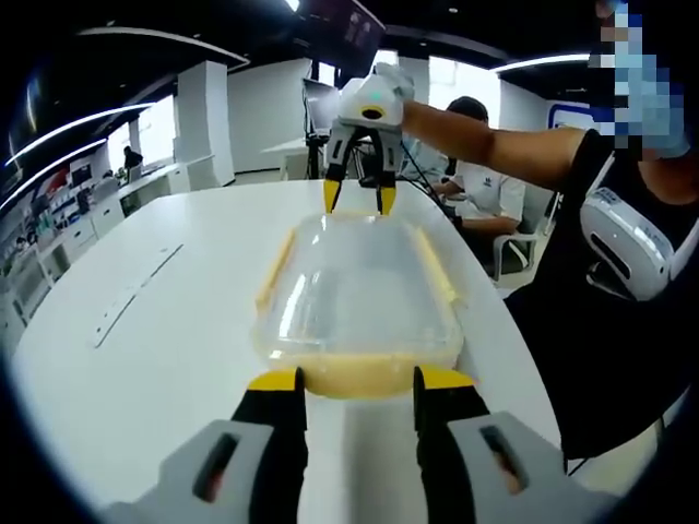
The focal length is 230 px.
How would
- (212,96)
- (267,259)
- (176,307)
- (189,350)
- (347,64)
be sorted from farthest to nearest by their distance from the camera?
(212,96), (347,64), (267,259), (176,307), (189,350)

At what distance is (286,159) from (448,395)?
8.232 feet

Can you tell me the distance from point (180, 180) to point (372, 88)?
2995 mm

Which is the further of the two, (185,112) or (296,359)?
(185,112)

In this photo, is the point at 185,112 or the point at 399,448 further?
the point at 185,112

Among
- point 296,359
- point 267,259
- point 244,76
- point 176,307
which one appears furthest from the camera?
point 244,76

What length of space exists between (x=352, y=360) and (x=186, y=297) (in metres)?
0.280

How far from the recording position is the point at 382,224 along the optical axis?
27.5 cm

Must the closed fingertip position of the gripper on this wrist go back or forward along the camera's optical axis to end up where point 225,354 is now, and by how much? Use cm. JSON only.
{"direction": "forward", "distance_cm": 7.0}

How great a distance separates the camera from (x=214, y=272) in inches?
12.18

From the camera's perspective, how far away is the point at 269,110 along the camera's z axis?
3.692 m

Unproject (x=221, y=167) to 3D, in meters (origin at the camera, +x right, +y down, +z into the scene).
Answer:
(-2.413, -1.671, 3.382)

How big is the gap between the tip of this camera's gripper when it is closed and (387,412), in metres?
0.083

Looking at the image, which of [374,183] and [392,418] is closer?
[392,418]

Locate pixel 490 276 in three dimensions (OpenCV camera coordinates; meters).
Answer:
(0.609, 0.072, 0.910)

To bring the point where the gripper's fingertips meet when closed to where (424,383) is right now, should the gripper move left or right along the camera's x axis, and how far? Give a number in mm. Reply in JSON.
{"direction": "right", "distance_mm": 33}

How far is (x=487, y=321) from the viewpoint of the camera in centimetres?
23.3

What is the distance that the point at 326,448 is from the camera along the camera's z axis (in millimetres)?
129

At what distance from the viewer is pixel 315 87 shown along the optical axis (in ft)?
2.303

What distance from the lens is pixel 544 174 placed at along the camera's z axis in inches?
11.19

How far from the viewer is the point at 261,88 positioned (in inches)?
134.49

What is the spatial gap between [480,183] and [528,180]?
0.653 m

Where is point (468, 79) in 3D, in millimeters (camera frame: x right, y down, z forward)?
(2370, -3831, 3282)

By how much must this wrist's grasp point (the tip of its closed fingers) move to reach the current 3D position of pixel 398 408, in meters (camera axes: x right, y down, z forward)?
(0.037, 0.071, 0.034)

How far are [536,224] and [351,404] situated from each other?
111.3 cm

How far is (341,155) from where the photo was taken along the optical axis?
269 millimetres
